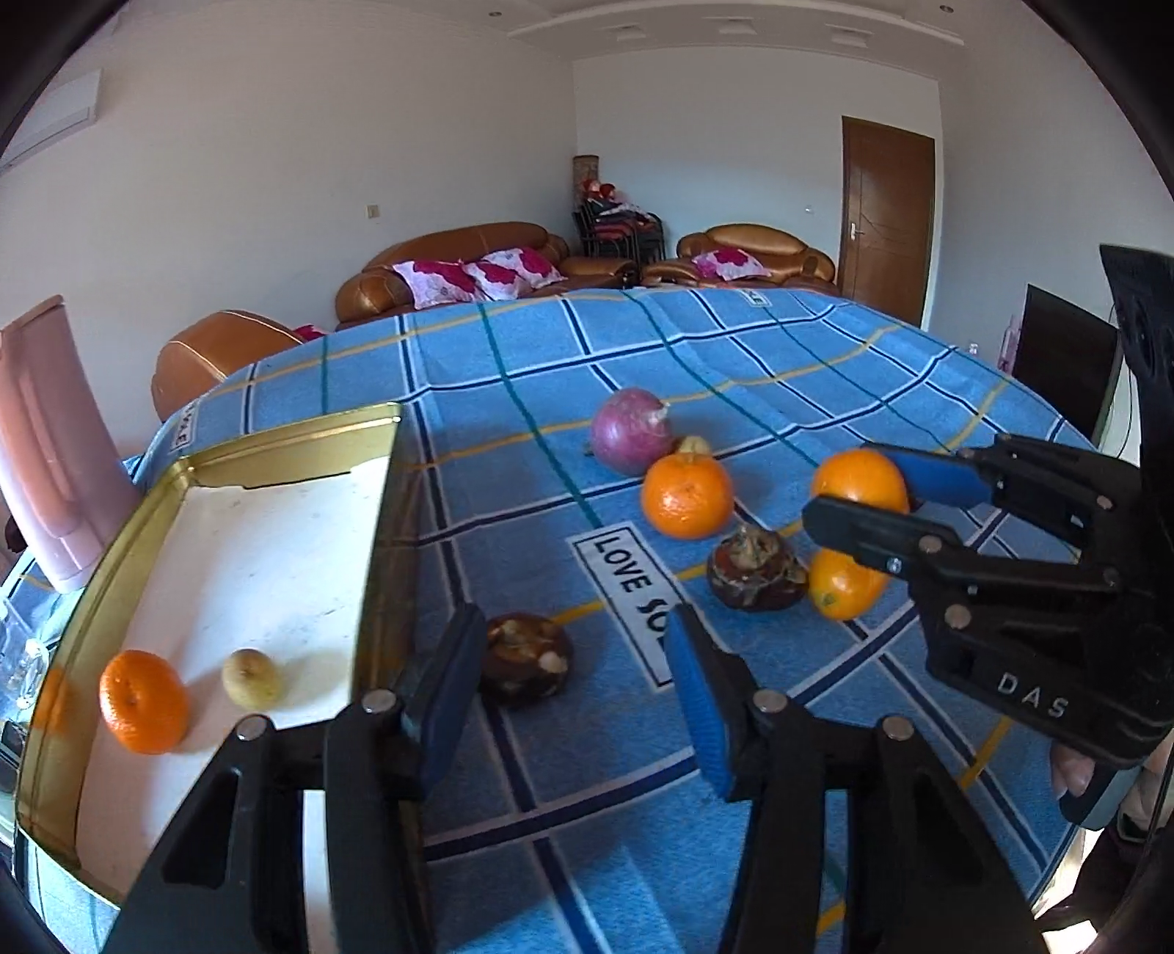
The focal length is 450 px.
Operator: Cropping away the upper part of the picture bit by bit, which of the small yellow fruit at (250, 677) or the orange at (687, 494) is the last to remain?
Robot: the small yellow fruit
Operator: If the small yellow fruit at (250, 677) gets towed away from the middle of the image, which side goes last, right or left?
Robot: right
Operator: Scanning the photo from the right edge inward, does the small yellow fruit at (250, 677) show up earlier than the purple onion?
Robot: no
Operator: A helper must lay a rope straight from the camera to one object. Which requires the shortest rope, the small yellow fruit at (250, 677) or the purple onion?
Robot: the small yellow fruit
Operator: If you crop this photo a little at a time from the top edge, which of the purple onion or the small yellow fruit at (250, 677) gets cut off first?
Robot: the purple onion
